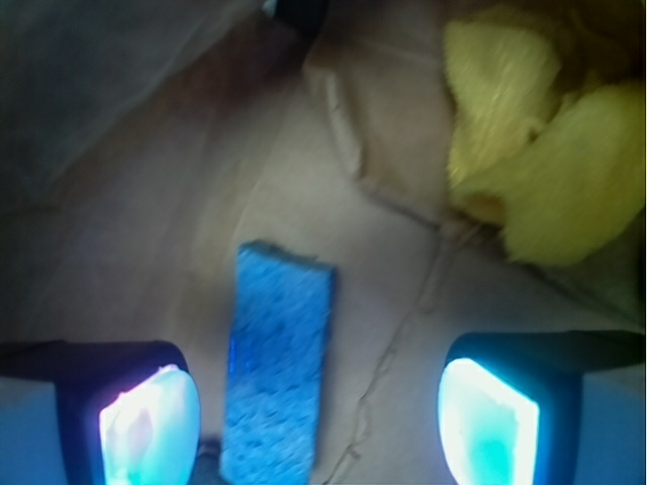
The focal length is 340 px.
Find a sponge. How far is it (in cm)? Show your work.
Position in the image: (274, 364)
Edge pixels: (227, 361), (323, 369)
Span in the image = sqrt((323 - 227)^2 + (369 - 361)^2) = 96 px
Actual span: about 2.6 cm
Distance = focal length * actual span / span in the image = 340 * 2.6 / 96 = 9.2 cm
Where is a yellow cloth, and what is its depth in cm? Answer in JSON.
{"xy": [546, 152], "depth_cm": 6.7}
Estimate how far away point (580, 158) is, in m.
0.07
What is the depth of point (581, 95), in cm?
7.9
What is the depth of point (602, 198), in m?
0.07
